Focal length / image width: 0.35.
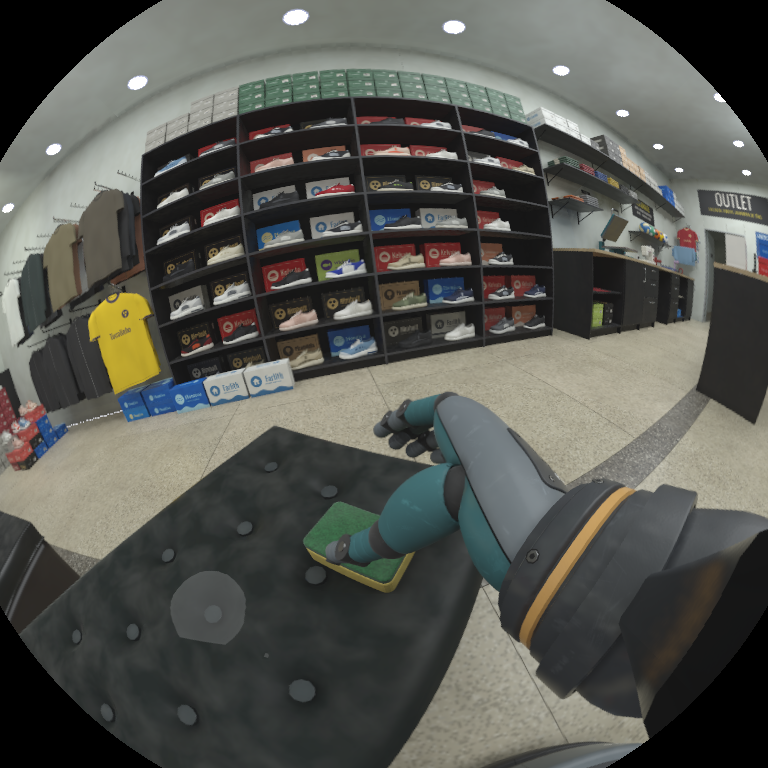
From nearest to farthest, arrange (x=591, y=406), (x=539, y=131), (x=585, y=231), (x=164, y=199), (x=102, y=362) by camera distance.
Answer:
(x=591, y=406) < (x=164, y=199) < (x=102, y=362) < (x=539, y=131) < (x=585, y=231)

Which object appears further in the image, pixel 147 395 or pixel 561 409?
pixel 147 395

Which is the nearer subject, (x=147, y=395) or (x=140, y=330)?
(x=140, y=330)

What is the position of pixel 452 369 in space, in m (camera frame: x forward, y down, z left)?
(1.784, -0.099, -0.468)

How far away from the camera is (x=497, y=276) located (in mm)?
2127

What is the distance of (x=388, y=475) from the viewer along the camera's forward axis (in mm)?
335

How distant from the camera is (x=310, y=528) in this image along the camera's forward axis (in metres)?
0.27

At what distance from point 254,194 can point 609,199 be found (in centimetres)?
436.2

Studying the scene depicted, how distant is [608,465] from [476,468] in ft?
3.58

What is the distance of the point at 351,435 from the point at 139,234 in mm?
2309

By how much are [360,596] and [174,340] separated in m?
2.35

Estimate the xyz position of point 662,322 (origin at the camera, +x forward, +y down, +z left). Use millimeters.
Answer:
(2553, -998, -4519)

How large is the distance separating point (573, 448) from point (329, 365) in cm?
161.8

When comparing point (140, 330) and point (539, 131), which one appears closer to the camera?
point (140, 330)

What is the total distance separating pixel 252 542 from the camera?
245mm

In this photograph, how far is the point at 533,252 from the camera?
7.172ft

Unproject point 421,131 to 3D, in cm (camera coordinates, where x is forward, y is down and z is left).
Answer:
(141.3, -197.4, -29.3)

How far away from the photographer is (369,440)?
1.16 metres

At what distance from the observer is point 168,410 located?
1679mm

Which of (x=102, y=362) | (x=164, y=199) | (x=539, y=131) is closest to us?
(x=164, y=199)

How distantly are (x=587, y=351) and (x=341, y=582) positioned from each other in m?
2.44

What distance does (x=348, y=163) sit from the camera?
1458 mm

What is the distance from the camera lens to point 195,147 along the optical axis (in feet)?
3.86
